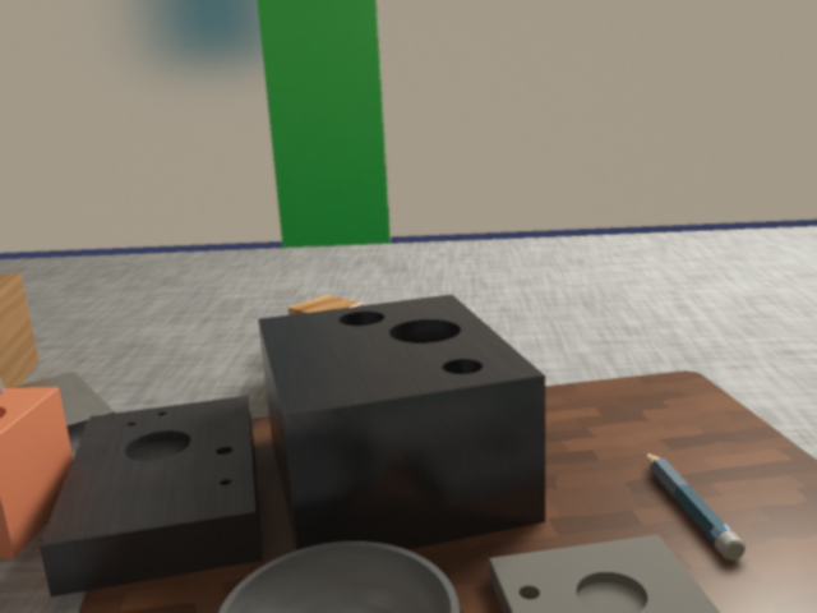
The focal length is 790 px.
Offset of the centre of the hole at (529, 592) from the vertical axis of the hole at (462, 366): 7.9 cm
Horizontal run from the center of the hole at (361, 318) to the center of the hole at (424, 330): 4.3 cm
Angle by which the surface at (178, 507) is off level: 0 deg
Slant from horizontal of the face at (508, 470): 90 deg
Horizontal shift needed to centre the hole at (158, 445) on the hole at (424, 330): 14.3 cm
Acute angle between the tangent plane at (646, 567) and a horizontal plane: 0 deg
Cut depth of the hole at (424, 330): 1.2 cm
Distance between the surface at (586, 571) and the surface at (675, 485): 8.5 cm
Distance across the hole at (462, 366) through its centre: 1.9 cm
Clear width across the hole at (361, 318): 2.6 cm
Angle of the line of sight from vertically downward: 72 deg
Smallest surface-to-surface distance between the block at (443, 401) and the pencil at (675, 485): 6.3 cm
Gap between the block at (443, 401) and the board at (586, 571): 3.0 cm
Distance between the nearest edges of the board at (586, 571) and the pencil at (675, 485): 2.3 cm
